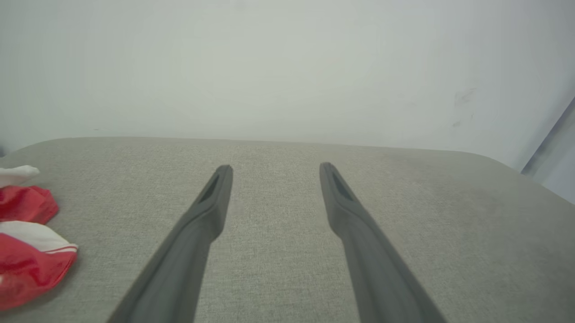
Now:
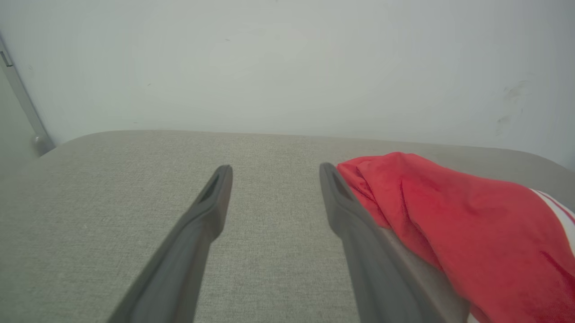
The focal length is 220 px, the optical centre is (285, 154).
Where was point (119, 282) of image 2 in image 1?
[66, 293]
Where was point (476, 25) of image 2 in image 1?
[428, 38]
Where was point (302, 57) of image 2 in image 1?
[268, 64]
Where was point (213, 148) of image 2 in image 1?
[174, 154]
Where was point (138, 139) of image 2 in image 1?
[94, 145]
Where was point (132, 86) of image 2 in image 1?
[91, 90]
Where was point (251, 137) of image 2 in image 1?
[216, 142]
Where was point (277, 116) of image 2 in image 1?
[245, 121]
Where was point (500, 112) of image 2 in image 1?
[452, 118]
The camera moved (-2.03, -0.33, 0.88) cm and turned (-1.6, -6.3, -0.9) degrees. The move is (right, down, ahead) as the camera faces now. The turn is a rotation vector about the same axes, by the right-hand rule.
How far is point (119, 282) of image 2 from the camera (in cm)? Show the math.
Match in image 1: (66, 293)
Lens distortion: too large to triangulate
Depth by eye ≈ 18.2 cm
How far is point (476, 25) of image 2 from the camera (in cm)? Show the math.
Match in image 1: (428, 38)
Lens distortion: too large to triangulate
Depth by eye ≈ 53.1 cm
